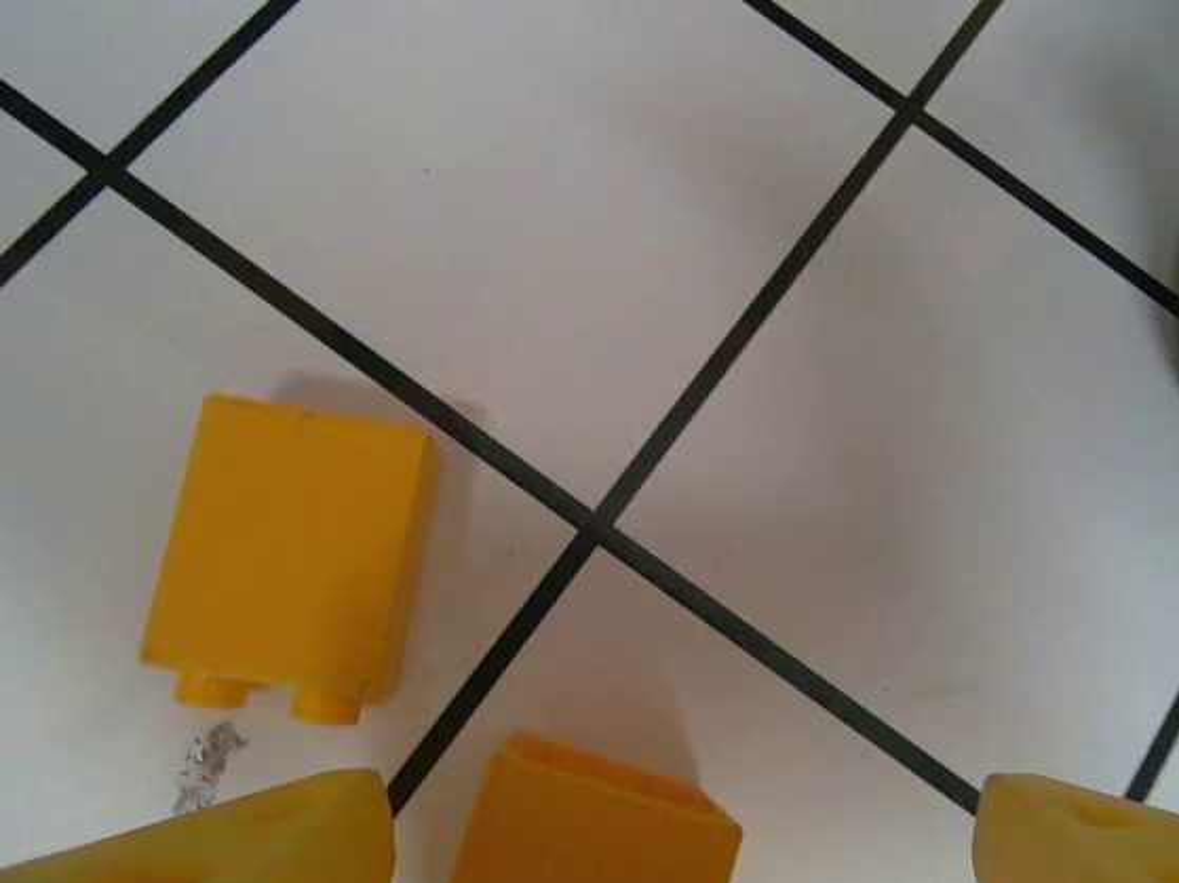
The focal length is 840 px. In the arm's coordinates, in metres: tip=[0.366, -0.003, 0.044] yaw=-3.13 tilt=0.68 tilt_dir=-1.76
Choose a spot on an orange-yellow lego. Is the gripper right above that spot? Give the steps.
Orange-yellow lego: at (581, 875)
Going straight down, the gripper lands at: (675, 806)
Gap right in the image ≈ -0.011 m
Gap up in the image ≈ -0.008 m
Image right, in the arm's axes = (cos(yaw), sin(yaw)) = (cos(-3.13), sin(-3.13)) = (-1.000, -0.012)
Image up, in the arm's axes = (-sin(yaw), cos(yaw)) = (0.012, -1.000)
Move = gap right × image right + gap up × image up = -0.011 × (-1.000, -0.012) + (-0.008) × (0.012, -1.000) = (0.011, 0.008) m
New position = tip + move = (0.366, -0.003) + (0.011, 0.008) = (0.377, 0.005) m
Length of the move = √(0.011² + 0.008²) = 0.014 m
Lined up (within 0.02 m)? 0.014 < 0.02, so yes
